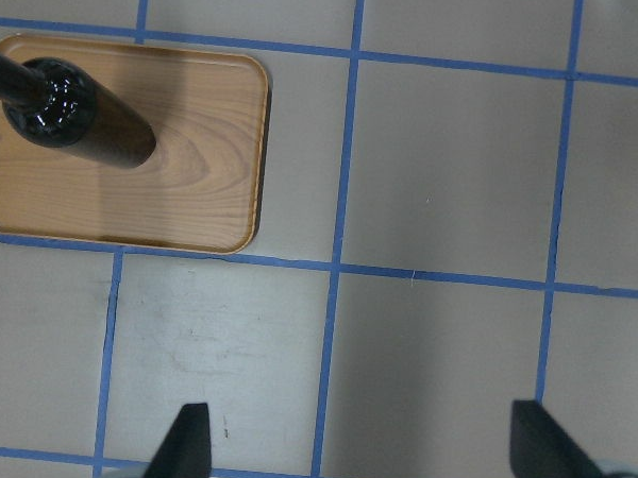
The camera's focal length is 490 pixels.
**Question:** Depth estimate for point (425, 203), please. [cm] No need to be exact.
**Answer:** Around 55 cm

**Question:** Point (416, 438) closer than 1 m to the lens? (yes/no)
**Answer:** Yes

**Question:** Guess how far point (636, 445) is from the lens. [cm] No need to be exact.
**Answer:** Around 55 cm

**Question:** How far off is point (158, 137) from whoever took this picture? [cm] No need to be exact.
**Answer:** Around 55 cm

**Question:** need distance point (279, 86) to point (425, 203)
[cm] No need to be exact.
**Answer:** Around 21 cm

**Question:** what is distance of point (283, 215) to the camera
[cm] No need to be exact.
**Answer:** Around 55 cm

